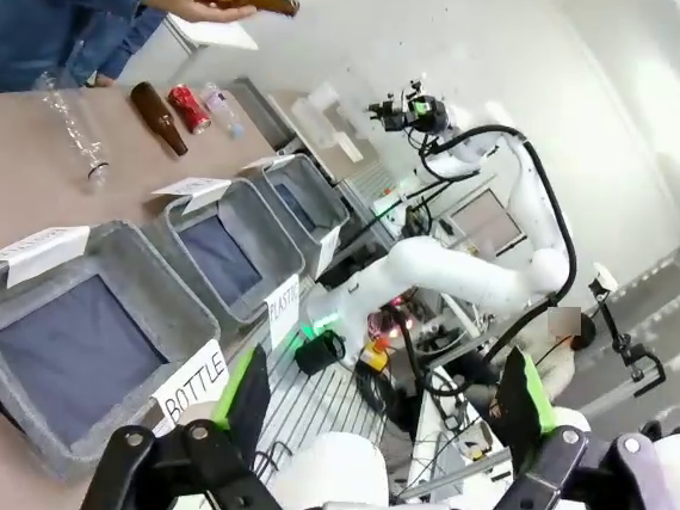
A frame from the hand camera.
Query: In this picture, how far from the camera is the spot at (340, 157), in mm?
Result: Roughly 2393 mm from the viewpoint.
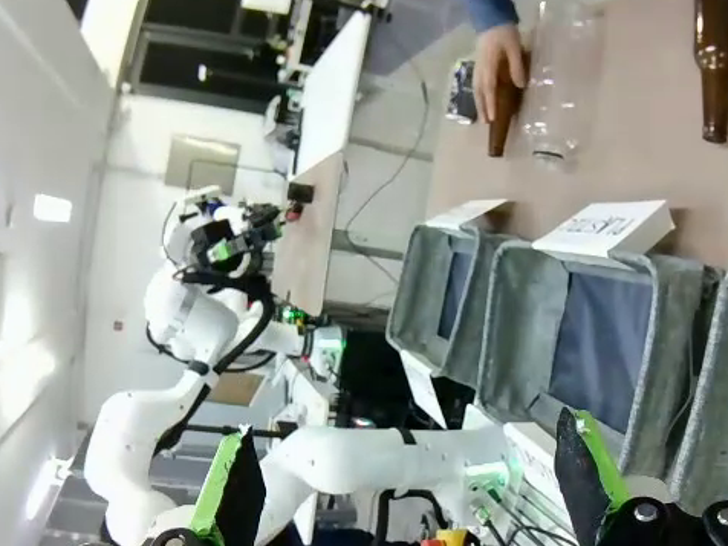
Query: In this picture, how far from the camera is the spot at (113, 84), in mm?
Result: Roughly 5242 mm from the viewpoint.
